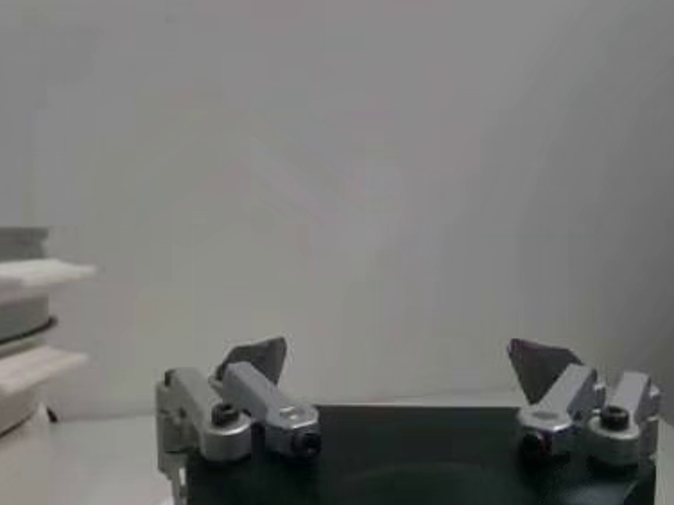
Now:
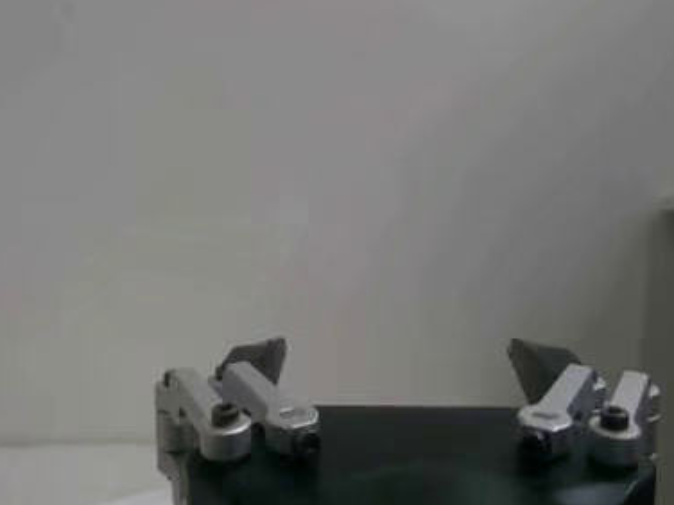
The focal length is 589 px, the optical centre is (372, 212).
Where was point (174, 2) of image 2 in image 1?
[259, 0]
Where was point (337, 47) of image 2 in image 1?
[417, 19]
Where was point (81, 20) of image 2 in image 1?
[180, 30]
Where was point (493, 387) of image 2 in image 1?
[606, 339]
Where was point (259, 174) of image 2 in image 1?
[354, 152]
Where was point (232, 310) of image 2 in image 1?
[343, 282]
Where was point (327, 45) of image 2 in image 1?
[406, 19]
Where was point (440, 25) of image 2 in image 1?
out of view
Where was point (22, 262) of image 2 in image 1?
[157, 254]
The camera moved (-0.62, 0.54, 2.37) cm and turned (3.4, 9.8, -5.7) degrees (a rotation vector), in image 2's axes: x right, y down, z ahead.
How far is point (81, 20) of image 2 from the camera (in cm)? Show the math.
In image 1: (180, 30)
Lens distortion: small
Without the rotation = (180, 30) rotated by (-3.4, -9.8, 5.7) degrees = (85, 32)
Parallax in y = 32 - 20 = 12 px
Pixels from centre = 32 - 212 = -180 px
Depth = (focal length * move down - pixels from centre * move ahead) / parallax = (589 * 0.54 - (-180) * 2.37) / 12 = (318.06 - (-426.6)) / 12 = 744.66 / 12 = 62.1 cm
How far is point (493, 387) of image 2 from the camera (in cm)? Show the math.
In image 1: (606, 339)
Lens distortion: small
Without the rotation = (606, 339) rotated by (-3.4, -9.8, 5.7) degrees = (484, 386)
Parallax in x = 484 - 493 = -9 px, too small to triangulate
Depth by eye ≈ 71.1 cm
